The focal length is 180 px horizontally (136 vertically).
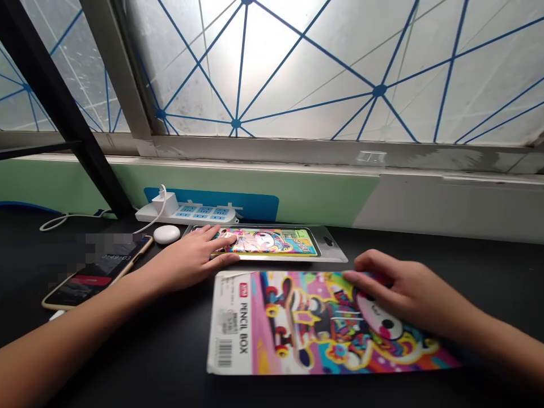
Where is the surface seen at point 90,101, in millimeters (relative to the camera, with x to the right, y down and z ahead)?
(-442, -333, 366)

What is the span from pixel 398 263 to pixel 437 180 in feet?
0.951

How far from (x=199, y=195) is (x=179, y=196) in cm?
5.1

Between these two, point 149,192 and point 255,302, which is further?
point 149,192

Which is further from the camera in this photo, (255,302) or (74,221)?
(74,221)

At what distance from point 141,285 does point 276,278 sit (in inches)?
6.29

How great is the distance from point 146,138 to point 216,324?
19.41 inches

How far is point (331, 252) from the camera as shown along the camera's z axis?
330mm

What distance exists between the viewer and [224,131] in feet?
1.300

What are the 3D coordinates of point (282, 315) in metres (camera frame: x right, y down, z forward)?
(0.010, 0.161, 0.202)

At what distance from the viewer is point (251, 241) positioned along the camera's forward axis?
33.0 centimetres

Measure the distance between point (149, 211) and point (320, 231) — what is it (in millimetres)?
393

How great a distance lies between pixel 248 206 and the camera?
0.451 meters

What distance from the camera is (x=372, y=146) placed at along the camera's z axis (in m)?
0.421

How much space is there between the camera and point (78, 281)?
22.8 centimetres

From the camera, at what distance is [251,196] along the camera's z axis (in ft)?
1.430

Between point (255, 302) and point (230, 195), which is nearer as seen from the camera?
point (255, 302)

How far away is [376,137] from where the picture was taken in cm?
41.2

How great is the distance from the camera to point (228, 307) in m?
0.196

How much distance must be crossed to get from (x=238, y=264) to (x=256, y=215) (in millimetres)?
188

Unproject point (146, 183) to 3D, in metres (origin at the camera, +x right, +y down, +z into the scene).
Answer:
(-0.319, -0.069, 0.407)
